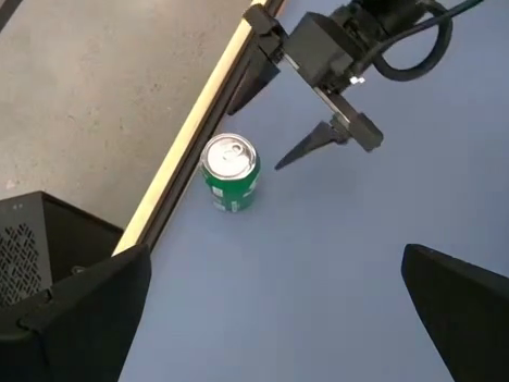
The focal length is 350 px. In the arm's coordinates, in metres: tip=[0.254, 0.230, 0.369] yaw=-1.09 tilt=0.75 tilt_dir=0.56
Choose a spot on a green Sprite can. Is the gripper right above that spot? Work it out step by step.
Green Sprite can: at (231, 161)
Spot straight below the gripper: (274, 324)
Offset right in the image ≈ -0.042 m
Offset up in the image ≈ 0.157 m
Image right, in the arm's axes = (cos(yaw), sin(yaw)) = (cos(-1.09), sin(-1.09)) = (0.462, -0.887)
Image up, in the arm's axes = (-sin(yaw), cos(yaw)) = (0.887, 0.462)
Move = offset right × image right + offset up × image up = -0.042 × (0.462, -0.887) + 0.157 × (0.887, 0.462) = (0.120, 0.110) m
Target = tip + move = (0.254, 0.230) + (0.120, 0.110) = (0.374, 0.340) m
Distance to move = √(0.120² + 0.110²) = 0.163 m
Lined up (within 0.02 m)? 0.163 ≥ 0.02, so no
